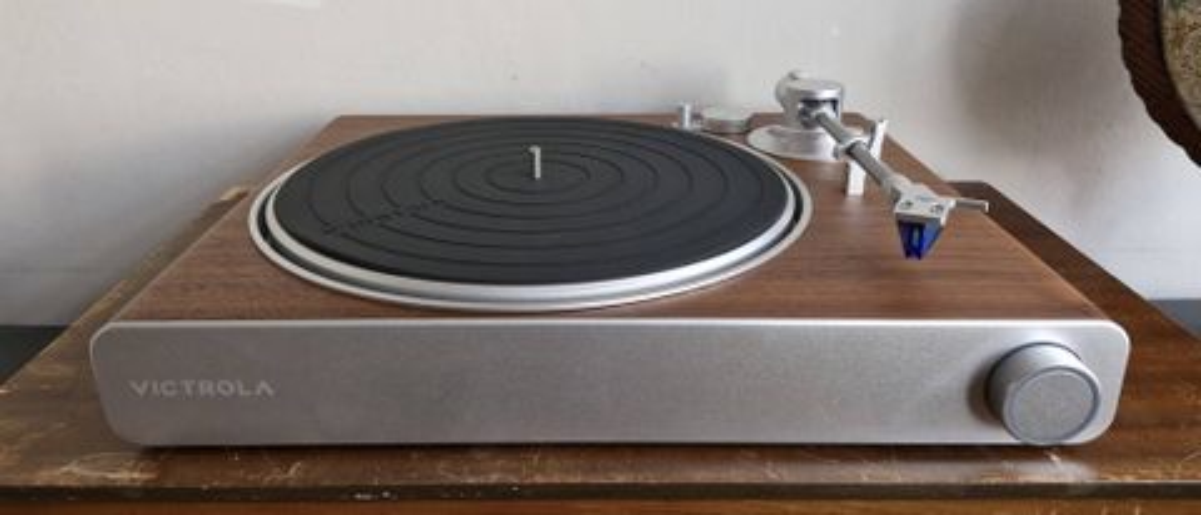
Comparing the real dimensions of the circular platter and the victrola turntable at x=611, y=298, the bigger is the victrola turntable.
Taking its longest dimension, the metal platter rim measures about 24.2 centimeters.
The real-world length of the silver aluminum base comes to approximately 45.0 centimeters.
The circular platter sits 60.5 centimeters from the camera.
